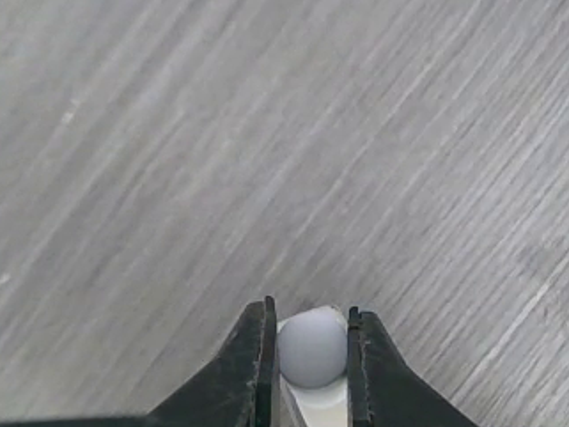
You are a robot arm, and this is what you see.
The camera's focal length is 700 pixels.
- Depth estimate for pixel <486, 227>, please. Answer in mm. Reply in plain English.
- Relative to the camera, pixel <486, 227> sits at a depth of 204 mm.
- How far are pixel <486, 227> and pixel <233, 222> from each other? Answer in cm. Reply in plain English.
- The straight-line distance between pixel <486, 227> and pixel <233, 222> is 7.7 cm.
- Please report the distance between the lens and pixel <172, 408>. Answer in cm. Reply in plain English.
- Pixel <172, 408> lies at roughly 9.1 cm from the camera.
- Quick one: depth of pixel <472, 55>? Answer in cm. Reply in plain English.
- The z-distance from the camera to pixel <472, 55> is 20.9 cm.
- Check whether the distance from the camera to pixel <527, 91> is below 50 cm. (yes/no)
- yes
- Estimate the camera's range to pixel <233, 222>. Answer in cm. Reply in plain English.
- Pixel <233, 222> is at a depth of 21.7 cm.
